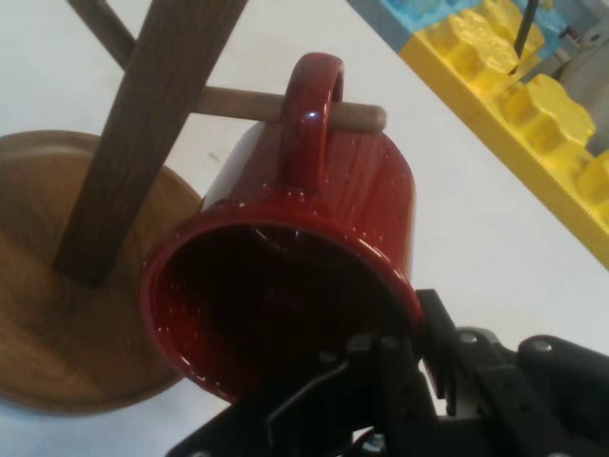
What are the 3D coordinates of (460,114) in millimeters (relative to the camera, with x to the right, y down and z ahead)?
(220, -161, 820)

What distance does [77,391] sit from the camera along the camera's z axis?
24.6cm

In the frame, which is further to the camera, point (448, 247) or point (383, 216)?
point (448, 247)

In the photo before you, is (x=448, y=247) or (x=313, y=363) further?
(x=448, y=247)

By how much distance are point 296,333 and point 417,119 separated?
0.357 metres

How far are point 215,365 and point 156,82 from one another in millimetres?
94

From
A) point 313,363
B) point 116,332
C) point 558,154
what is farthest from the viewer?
point 558,154

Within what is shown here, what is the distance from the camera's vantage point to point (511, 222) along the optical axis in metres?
0.515

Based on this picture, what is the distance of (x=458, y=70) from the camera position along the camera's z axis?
0.808 meters

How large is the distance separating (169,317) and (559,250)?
0.440 m

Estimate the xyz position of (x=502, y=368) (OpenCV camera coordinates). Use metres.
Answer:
(0.040, 0.029, 0.117)

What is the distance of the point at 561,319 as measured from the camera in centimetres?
47.2

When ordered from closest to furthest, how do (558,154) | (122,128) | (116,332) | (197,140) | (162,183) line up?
(122,128), (116,332), (162,183), (197,140), (558,154)

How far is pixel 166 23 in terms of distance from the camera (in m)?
0.162

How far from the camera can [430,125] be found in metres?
0.536

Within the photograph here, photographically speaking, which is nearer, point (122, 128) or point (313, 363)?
point (313, 363)

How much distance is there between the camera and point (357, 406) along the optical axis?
0.459 feet

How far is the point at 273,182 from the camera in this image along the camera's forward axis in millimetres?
156

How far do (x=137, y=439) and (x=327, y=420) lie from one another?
6.11 inches

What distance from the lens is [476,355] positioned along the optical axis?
0.430 ft

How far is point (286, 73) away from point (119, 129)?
0.293 metres

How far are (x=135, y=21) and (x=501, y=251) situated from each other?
0.335 m

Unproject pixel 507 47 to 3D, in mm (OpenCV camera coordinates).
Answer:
(297, -266, 853)
